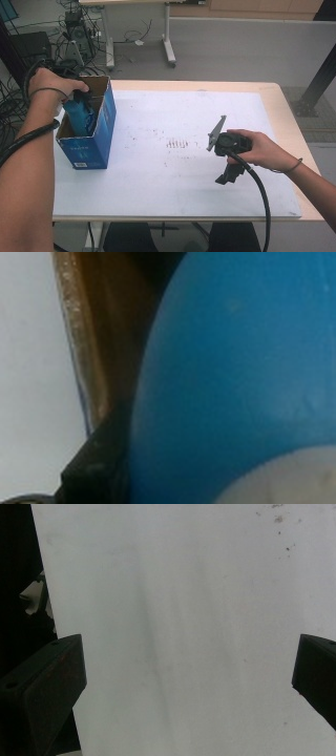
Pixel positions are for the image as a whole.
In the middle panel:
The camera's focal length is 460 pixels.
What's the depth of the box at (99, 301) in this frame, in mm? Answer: ~136 mm
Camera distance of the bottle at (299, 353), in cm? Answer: ~6.9 cm
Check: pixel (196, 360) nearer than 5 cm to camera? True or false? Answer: false
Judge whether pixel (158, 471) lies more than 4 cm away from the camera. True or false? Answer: true
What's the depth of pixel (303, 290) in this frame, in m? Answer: ~0.075 m
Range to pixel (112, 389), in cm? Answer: ~11.3 cm
